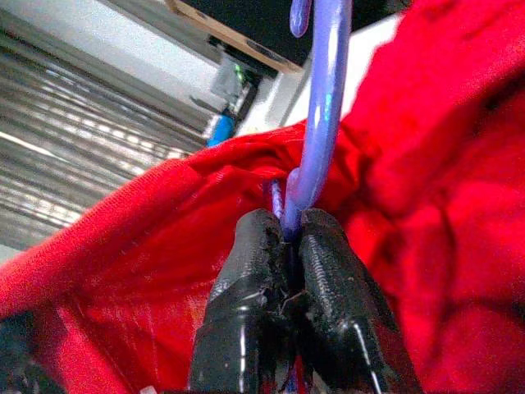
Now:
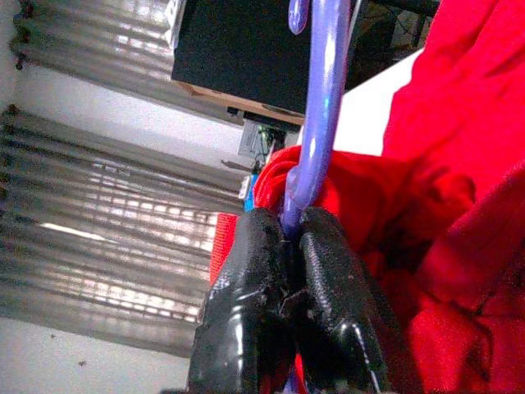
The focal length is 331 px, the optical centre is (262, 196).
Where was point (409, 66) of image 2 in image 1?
[398, 25]
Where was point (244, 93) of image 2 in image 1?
[231, 22]
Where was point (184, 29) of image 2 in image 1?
out of view
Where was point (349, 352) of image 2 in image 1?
on the gripper
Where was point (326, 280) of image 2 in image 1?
on the gripper
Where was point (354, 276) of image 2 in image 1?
on the gripper
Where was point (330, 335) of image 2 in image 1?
on the gripper
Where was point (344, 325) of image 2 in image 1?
on the gripper
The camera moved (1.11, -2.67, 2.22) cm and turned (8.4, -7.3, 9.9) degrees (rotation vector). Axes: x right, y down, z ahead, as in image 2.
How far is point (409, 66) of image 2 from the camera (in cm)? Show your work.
Match in image 1: (398, 25)
Lens distortion: small
Corrected for the turn = (398, 25) rotated by (-8.4, 7.3, -9.9) degrees = (411, 51)
Parallax in y = 51 - 66 = -15 px
Pixels from centre = 51 - 196 = -145 px
Depth = (focal length * move down - pixels from centre * move ahead) / parallax = (331 * (-2.67) - (-145) * 2.22) / (-15) = (-883.77 - (-321.9)) / (-15) = -561.87 / (-15) = 37.5 cm
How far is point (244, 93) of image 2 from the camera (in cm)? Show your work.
Match in image 1: (231, 22)
Lens distortion: small
Corrected for the turn = (231, 22) rotated by (-8.4, 7.3, -9.9) degrees = (250, 85)
Parallax in y = 85 - 93 = -8 px, too small to triangulate
Depth by eye ≈ 74.1 cm
